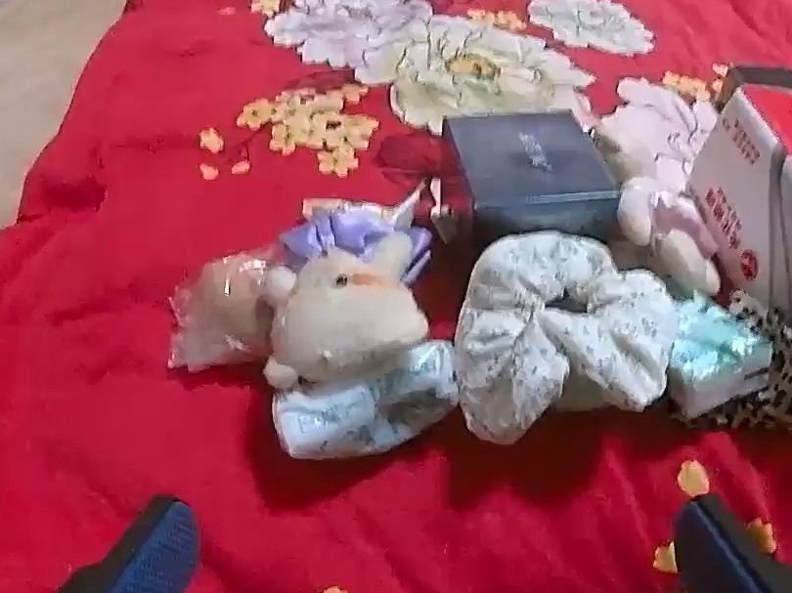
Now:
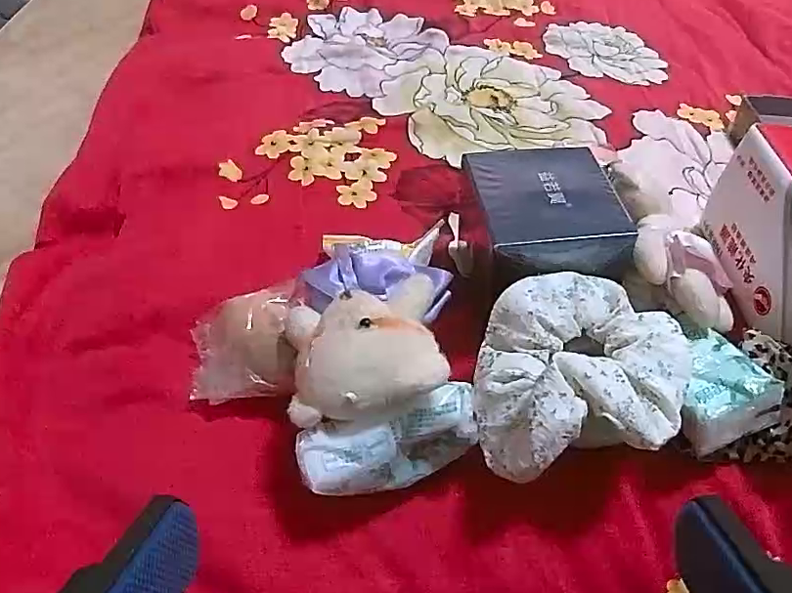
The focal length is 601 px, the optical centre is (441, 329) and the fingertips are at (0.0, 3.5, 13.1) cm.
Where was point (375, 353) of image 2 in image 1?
[352, 311]
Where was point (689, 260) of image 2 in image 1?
[674, 221]
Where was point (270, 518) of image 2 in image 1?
[247, 483]
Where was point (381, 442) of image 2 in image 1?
[359, 402]
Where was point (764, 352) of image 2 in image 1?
[751, 314]
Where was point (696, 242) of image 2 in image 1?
[681, 204]
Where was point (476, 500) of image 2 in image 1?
[458, 464]
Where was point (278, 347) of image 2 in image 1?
[256, 310]
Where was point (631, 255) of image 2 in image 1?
[614, 216]
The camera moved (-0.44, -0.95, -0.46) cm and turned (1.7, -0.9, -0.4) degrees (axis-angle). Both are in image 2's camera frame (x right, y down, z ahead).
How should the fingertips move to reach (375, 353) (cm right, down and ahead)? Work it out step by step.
In image 1: (352, 311)
Lens distortion: small
With the camera's turn undone = (352, 311) rotated by (-1.7, 0.9, 0.4) degrees = (362, 328)
Disparity in y = 328 - 353 = -25 px
Pixels from centre = 328 - 329 = -1 px
Depth = (focal length * move down - pixels from centre * move ahead) / disparity = (601 * (-0.95) - (-1) * (-0.46)) / (-25) = (-570.95 - 0.46) / (-25) = -571.41 / (-25) = 22.9 cm
Right of the camera = (x - centre x) * depth / focal length = (375 - 441) * 22.9 / 601 = -2.5 cm
Down from the camera = (y - centre y) * depth / focal length = (353 - 329) * 22.9 / 601 = 0.9 cm
Offset = (right, down, depth) - fingertips = (-2.5, 0.9, 22.9) - (0.0, 3.5, 13.1) = (-2.5, -2.6, 9.8) cm
Would the fingertips close on that exact spot? no
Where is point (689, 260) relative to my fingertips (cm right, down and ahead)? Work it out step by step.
In image 1: (674, 221)
Lens distortion: too large to triangulate
Estimated depth: about 27.2 cm
Right of the camera: about 12.0 cm
Down from the camera: about -3.4 cm
Offset = (right, down, depth) - fingertips = (12.0, -3.4, 27.2) - (0.0, 3.5, 13.1) = (12.0, -6.9, 14.1) cm
Would the fingertips close on that exact spot? no
